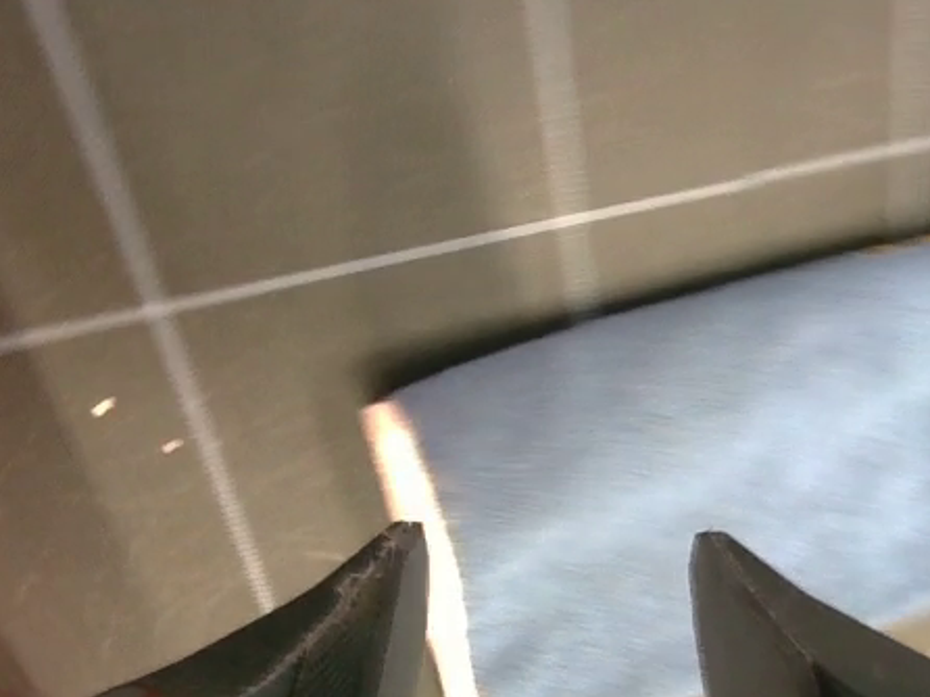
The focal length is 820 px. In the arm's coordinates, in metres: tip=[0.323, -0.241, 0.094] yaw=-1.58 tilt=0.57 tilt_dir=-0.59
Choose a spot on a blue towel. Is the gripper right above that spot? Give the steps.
Blue towel: at (864, 412)
Spot straight below the gripper: (468, 405)
Offset right in the picture ≈ 0.124 m
Offset up in the picture ≈ -0.017 m
Picture right, in the arm's axes = (cos(yaw), sin(yaw)) = (cos(-1.58), sin(-1.58)) = (-0.009, -1.000)
Picture up, in the arm's axes = (-sin(yaw), cos(yaw)) = (1.000, -0.009)
Move = offset right * picture right + offset up * picture up = 0.124 * (-0.009, -1.000) + (-0.017) * (1.000, -0.009) = (-0.018, -0.124) m
New position = tip + move = (0.323, -0.241) + (-0.018, -0.124) = (0.305, -0.365) m
Length of the move = sqrt((-0.018)^2 + (-0.124)^2) = 0.125 m
Lined up (within 0.02 m)? 0.125 >= 0.02, so no
